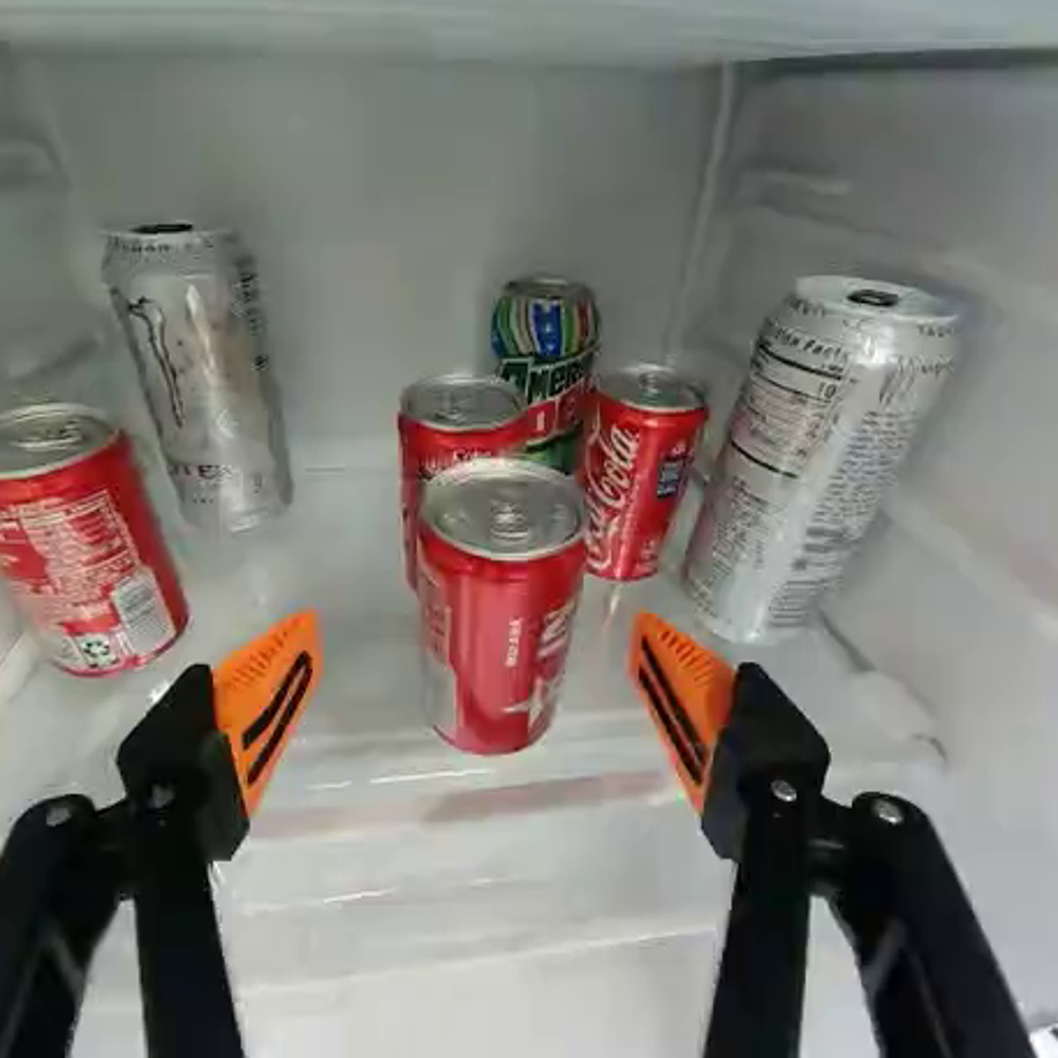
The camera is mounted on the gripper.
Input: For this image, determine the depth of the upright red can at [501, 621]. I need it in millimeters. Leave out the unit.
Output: 172
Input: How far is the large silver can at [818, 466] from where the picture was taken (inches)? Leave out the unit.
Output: 8.1
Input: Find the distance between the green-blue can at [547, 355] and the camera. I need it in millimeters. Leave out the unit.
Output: 323
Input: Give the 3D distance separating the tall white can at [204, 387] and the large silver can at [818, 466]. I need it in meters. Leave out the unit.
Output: 0.268
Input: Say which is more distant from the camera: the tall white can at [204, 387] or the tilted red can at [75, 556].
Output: tall white can
